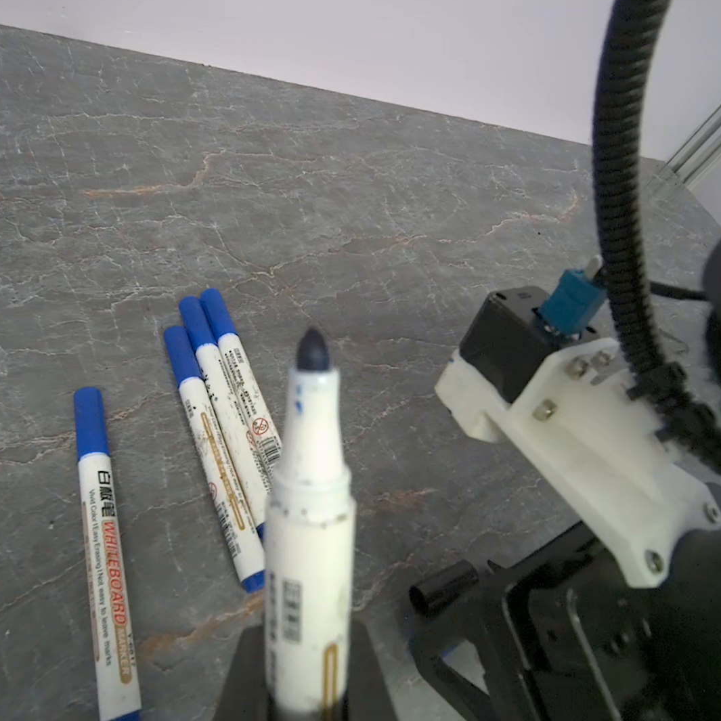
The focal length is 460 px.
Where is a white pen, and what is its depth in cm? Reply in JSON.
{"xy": [313, 507], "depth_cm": 6.0}
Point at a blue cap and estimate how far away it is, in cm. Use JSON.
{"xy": [88, 403], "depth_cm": 21.9}
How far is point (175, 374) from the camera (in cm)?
24.4
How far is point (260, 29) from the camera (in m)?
0.417
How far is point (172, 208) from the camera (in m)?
0.320
